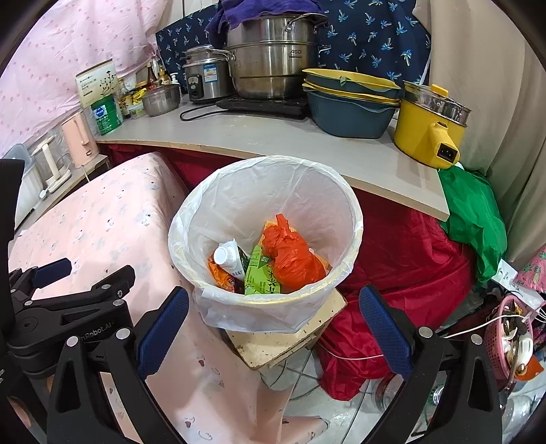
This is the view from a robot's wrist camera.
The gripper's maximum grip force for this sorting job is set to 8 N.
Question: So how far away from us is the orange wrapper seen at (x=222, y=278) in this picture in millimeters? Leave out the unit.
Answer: 319

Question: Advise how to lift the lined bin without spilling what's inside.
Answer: Keep it upright and level

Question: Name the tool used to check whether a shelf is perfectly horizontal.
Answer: A spirit level

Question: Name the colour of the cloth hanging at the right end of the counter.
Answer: Green

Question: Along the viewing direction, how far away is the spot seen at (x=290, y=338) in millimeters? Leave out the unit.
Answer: 399

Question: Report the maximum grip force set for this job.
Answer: The maximum grip force is set to 8 N.

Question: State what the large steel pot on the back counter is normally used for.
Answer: Cooking food

